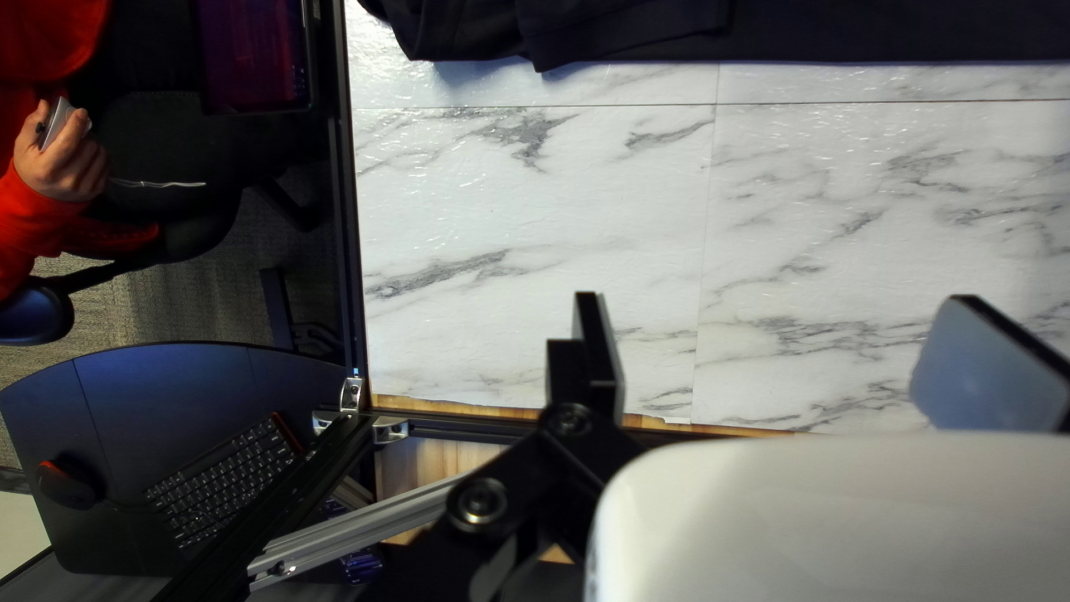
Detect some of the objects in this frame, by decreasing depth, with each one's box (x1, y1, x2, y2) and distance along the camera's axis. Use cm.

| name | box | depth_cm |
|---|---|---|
| black computer mouse | [36, 459, 101, 511] | 92.1 |
| black keyboard | [145, 413, 302, 548] | 88.5 |
| black desk | [0, 343, 347, 576] | 87.9 |
| black office chair | [0, 178, 320, 346] | 78.9 |

